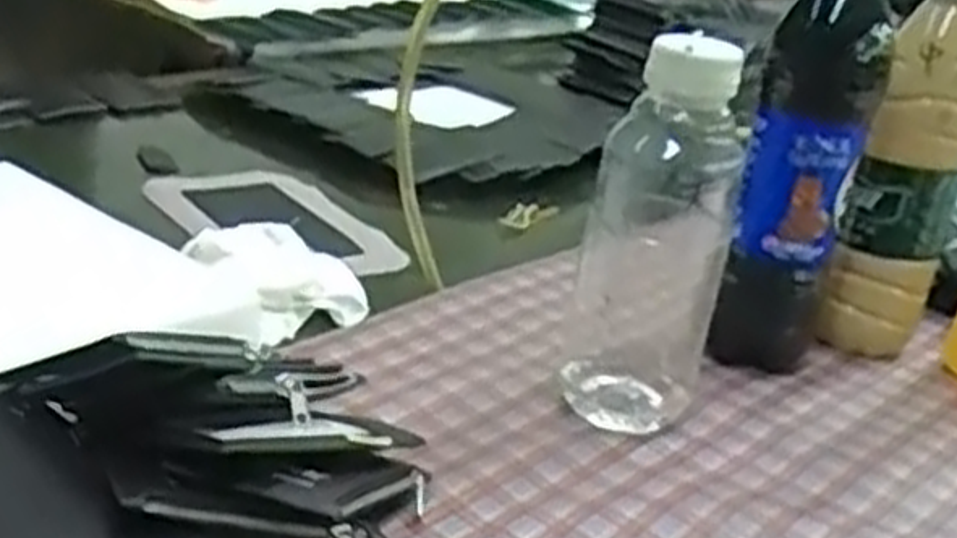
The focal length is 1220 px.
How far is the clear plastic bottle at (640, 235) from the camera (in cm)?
59.1
